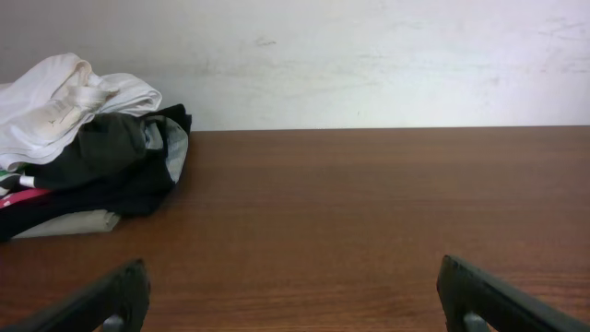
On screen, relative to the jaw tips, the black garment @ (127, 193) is higher.
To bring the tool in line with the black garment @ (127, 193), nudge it left.
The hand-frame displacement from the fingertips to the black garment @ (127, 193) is 0.202 metres left, 0.113 metres down and 0.235 metres forward.
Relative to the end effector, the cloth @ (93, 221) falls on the left.
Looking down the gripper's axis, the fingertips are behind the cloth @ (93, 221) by 0.214 metres.
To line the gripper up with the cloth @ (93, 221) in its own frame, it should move 0.239 metres left and 0.140 metres down.
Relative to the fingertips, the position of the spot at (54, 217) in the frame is higher.
